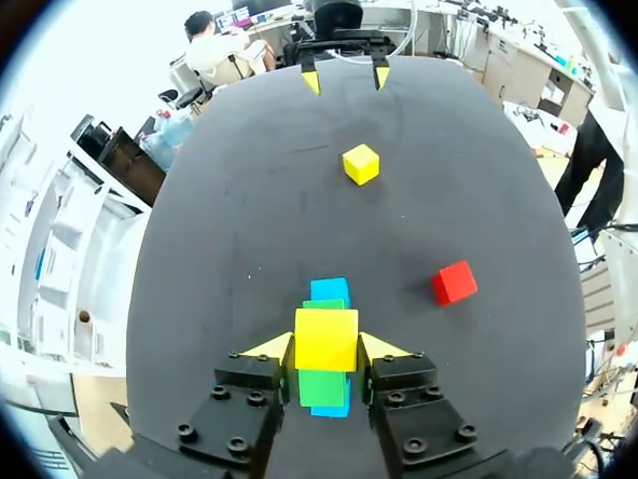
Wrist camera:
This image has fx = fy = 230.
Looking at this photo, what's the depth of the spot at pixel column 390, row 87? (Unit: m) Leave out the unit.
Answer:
0.351
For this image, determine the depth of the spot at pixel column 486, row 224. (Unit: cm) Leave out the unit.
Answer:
21.1
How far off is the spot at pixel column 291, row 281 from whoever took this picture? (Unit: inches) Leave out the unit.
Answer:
9.1
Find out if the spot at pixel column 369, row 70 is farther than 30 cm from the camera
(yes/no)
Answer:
Yes
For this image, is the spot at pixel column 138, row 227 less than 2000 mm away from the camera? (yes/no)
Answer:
Yes
